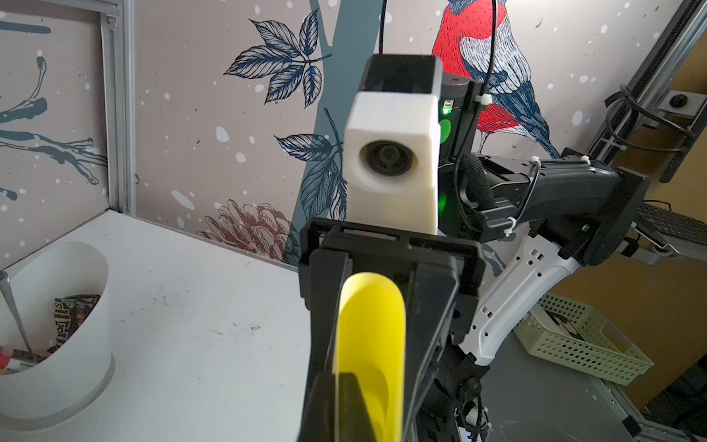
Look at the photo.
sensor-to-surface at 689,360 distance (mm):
1014
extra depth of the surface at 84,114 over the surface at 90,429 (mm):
254
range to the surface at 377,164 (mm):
117
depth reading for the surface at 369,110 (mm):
108
